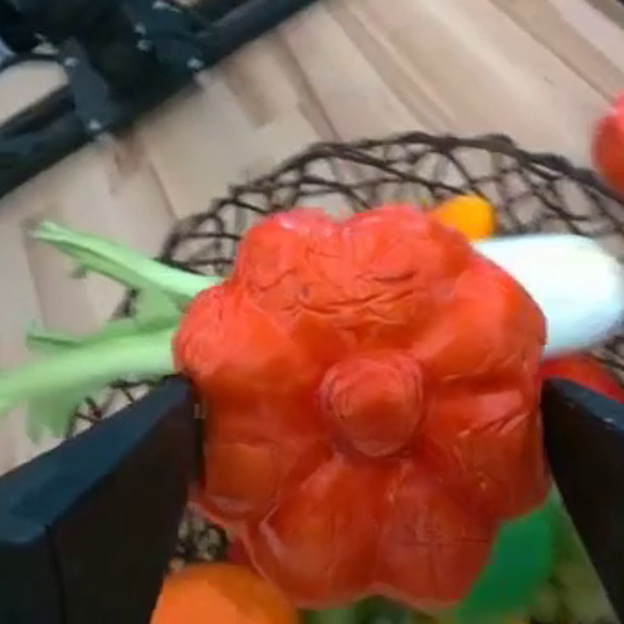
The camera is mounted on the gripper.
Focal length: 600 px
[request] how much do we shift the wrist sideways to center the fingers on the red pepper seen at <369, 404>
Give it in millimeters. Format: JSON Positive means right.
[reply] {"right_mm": -3}
